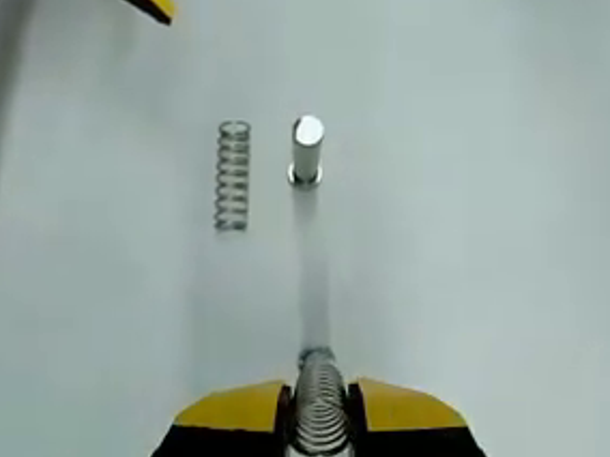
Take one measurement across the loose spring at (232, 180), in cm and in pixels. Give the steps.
Actual span ≈ 5.6 cm
Endpoints: (230, 231), (235, 122)
Span in pixels = √((235 − 230)² + (231 − 122)²) = 109 px
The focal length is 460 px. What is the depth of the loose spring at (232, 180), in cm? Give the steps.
Depth = focal length × actual span / span in pixels = 460 × 5.6 / 109 = 23.6 cm
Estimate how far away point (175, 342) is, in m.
0.20
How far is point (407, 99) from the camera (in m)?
0.24
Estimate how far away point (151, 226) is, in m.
0.22
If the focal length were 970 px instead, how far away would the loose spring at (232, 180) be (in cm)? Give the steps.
Depth = focal length × actual span / span in pixels = 970 × 5.6 / 109 = 49.8 cm
